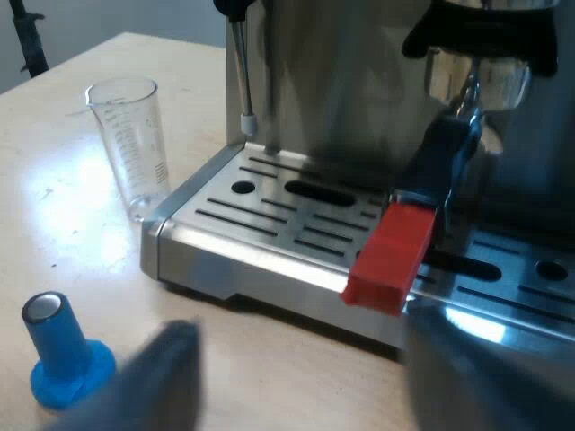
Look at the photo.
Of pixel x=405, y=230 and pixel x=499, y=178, pixel x=499, y=178 is lower.
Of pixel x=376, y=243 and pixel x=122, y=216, pixel x=122, y=216 is lower.
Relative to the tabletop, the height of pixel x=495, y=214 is 2.3 inches.
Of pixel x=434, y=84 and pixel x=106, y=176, pixel x=434, y=84 is higher.
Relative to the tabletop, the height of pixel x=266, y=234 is 2.2 inches.
